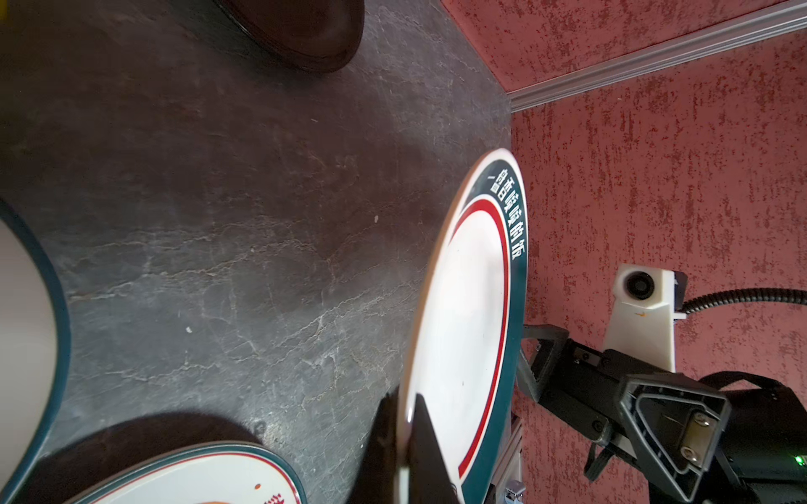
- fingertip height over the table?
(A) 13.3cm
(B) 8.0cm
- A
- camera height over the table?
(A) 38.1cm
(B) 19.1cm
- B
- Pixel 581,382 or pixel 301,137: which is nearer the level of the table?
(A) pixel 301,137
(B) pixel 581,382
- A
